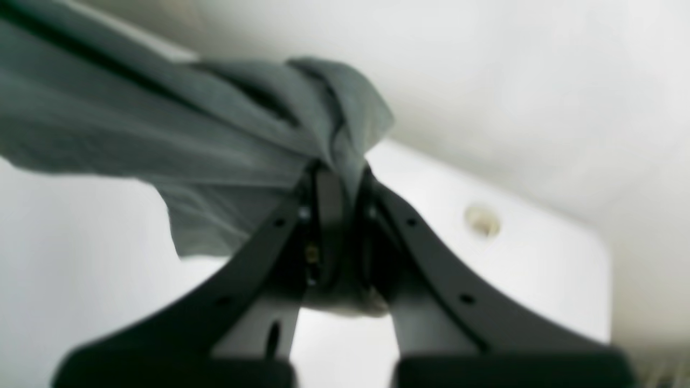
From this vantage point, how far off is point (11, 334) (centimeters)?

about 33 centimeters

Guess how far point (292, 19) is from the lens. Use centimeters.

about 47 centimeters

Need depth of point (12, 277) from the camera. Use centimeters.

about 36 centimeters

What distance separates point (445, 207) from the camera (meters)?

about 0.48 meters

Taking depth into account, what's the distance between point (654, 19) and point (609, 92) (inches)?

about 3 inches

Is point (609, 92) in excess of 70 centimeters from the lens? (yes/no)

no

